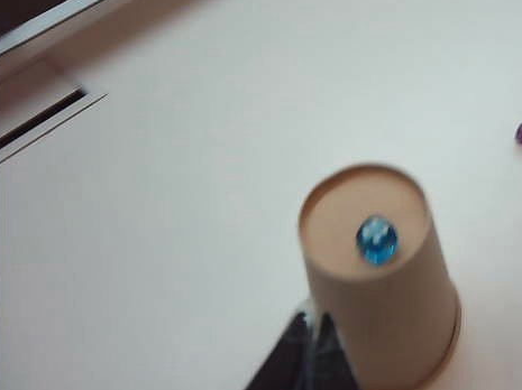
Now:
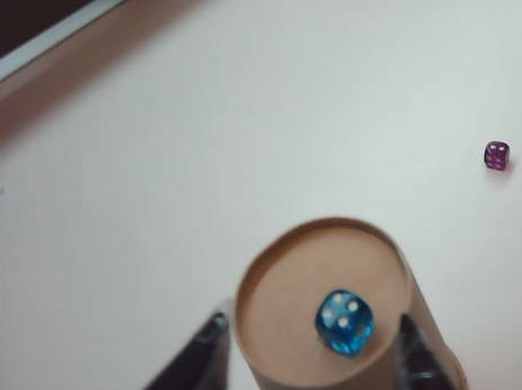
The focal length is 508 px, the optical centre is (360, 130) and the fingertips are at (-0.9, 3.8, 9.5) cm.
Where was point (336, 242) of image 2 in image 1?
[379, 182]
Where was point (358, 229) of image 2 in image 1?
[397, 175]
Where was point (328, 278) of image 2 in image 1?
[370, 207]
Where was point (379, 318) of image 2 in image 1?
[402, 242]
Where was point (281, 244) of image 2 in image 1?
[337, 177]
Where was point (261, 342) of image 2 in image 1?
[315, 241]
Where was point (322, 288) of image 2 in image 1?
[364, 213]
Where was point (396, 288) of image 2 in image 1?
[418, 223]
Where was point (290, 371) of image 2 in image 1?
[332, 265]
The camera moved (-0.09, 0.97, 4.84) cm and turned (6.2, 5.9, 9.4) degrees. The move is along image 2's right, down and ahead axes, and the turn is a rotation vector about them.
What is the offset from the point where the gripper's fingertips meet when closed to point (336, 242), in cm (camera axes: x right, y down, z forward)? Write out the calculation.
Match in image 1: (379, 182)
Lens distortion: small
Corrected for the turn = (379, 182) rotated by (-6.2, -5.9, -9.4) degrees = (340, 239)
Disparity in x = 340 - 336 = 4 px, too small to triangulate
Depth ≈ 16.2 cm
Right of the camera = (x - centre x) · depth / focal length = (336 - 360) · 16.2 / 508 = -0.8 cm
Down from the camera = (y - centre y) · depth / focal length = (242 - 130) · 16.2 / 508 = 3.6 cm
From the fingertips = (right, down, depth) - fingertips = (-0.8, 3.6, 16.2) - (-0.9, 3.8, 9.5) = (0.1, -0.2, 6.7) cm
If I closed now, would that point be between the fingertips? no
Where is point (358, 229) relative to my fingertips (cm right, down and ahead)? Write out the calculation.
Match in image 1: (397, 175)
Lens distortion: small
Corrected for the turn = (397, 175) rotated by (-6.2, -5.9, -9.4) degrees = (356, 228)
Disparity in x = 356 - 358 = -2 px, too small to triangulate
Depth ≈ 16.4 cm
Right of the camera = (x - centre x) · depth / focal length = (358 - 360) · 16.4 / 508 = -0.1 cm
Down from the camera = (y - centre y) · depth / focal length = (229 - 130) · 16.4 / 508 = 3.2 cm
From the fingertips = (right, down, depth) - fingertips = (-0.1, 3.2, 16.4) - (-0.9, 3.8, 9.5) = (0.8, -0.6, 6.9) cm
If I closed now, would that point be between the fingertips? no
